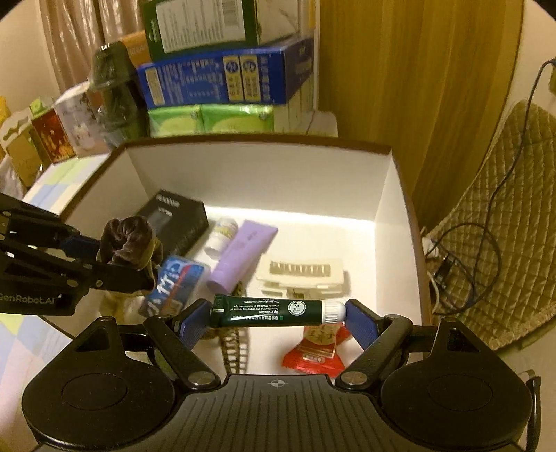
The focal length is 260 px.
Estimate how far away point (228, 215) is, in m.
0.351
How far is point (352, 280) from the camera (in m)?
0.278
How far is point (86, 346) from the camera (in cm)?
6.3
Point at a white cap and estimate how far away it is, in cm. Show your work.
Pixel: (333, 309)
Endpoints: (334, 300), (334, 323)
Size in the image = 323 - 300 = 23 px
Actual size ≈ 1.2 cm
Distance from the camera = focal length × actual size / size in the image = 260 × 1.2 / 23 = 13.6 cm
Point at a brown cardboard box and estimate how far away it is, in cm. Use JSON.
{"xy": [136, 41], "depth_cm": 33.8}
